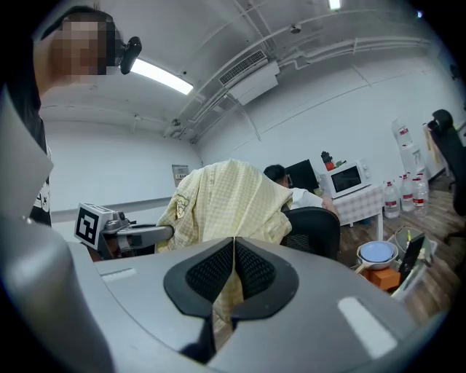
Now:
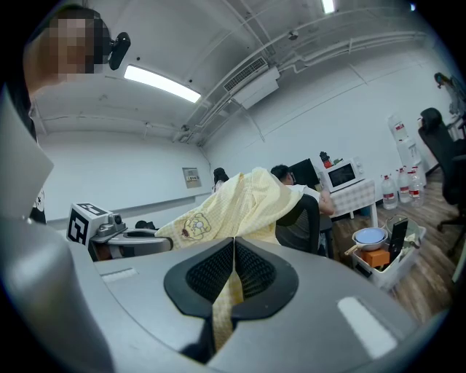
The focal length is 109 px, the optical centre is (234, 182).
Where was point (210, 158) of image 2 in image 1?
[202, 156]
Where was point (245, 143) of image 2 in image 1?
[240, 142]
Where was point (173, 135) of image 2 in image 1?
[164, 129]
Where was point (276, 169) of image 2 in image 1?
[270, 169]
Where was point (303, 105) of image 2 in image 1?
[303, 104]
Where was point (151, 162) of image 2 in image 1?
[138, 157]
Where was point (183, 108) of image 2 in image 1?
[175, 101]
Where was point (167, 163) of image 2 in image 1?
[155, 159]
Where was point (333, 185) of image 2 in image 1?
[336, 190]
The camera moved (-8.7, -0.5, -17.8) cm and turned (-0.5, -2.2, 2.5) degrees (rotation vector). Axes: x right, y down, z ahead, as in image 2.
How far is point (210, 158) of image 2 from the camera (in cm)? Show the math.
In image 1: (202, 156)
Lens distortion: small
Without the rotation = (202, 156) rotated by (0.5, 2.2, -2.5) degrees = (205, 157)
Shift in x = 205 - 210 = -5 px, too small to triangulate
Depth ~ 332.9 cm
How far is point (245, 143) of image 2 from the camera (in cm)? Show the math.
In image 1: (240, 142)
Lens distortion: small
Without the rotation = (240, 142) rotated by (0.5, 2.2, -2.5) degrees = (242, 140)
Shift in x = 242 - 245 = -3 px, too small to triangulate
Depth ~ 257.8 cm
